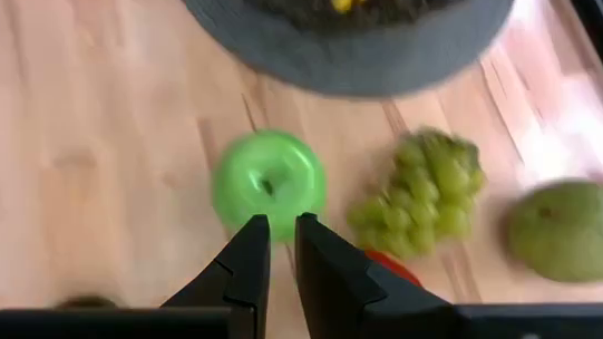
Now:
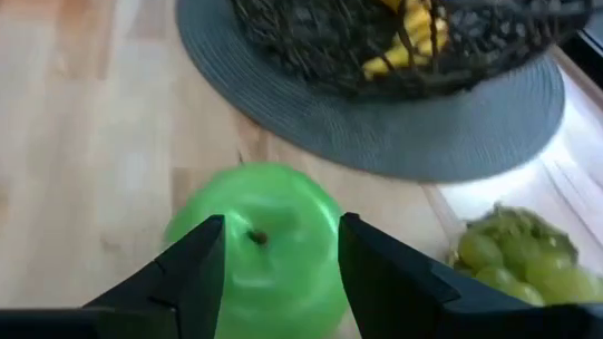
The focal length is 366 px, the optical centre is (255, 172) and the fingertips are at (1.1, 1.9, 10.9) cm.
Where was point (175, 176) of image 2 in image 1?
[201, 125]
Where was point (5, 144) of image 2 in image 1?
[74, 119]
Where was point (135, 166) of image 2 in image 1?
[170, 121]
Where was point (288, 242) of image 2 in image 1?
[286, 188]
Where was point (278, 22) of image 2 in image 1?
out of view
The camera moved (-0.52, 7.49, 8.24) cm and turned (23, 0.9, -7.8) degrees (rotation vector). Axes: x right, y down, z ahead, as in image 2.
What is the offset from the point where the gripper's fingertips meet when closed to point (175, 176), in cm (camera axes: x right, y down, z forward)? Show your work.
In image 1: (201, 125)
Lens distortion: small
Without the rotation = (201, 125) rotated by (-23, -0.9, 7.8) degrees = (190, 267)
Disparity in y = 267 - 176 = 91 px
Pixels from centre = 267 - 172 = 95 px
Depth = (focal length * move down - pixels from centre * move ahead) / disparity = (366 * 7.49 - 95 * 8.24) / 91 = (2741.34 - 782.8) / 91 = 1958.54 / 91 = 21.5 cm
Right of the camera = (x - centre x) * depth / focal length = (175 - 255) * 21.5 / 366 = -4.7 cm
Down from the camera = (y - centre y) * depth / focal length = (176 - 172) * 21.5 / 366 = 0.2 cm
Offset = (right, down, depth) - fingertips = (-4.7, 0.2, 21.5) - (1.1, 1.9, 10.9) = (-5.8, -1.7, 10.6) cm
Between the fingers? no
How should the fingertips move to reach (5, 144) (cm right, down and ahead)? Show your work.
In image 1: (74, 119)
Lens distortion: small
Without the rotation = (74, 119) rotated by (-23, -0.9, 7.8) degrees = (64, 243)
Disparity in y = 243 - 144 = 99 px
Pixels from centre = 243 - 172 = 71 px
Depth = (focal length * move down - pixels from centre * move ahead) / disparity = (366 * 7.49 - 71 * 8.24) / 99 = (2741.34 - 585.04) / 99 = 2156.3 / 99 = 21.8 cm
Right of the camera: about -15.1 cm
Down from the camera: about -1.7 cm
Offset = (right, down, depth) - fingertips = (-15.1, -1.7, 21.8) - (1.1, 1.9, 10.9) = (-16.2, -3.6, 10.9) cm
Between the fingers? no
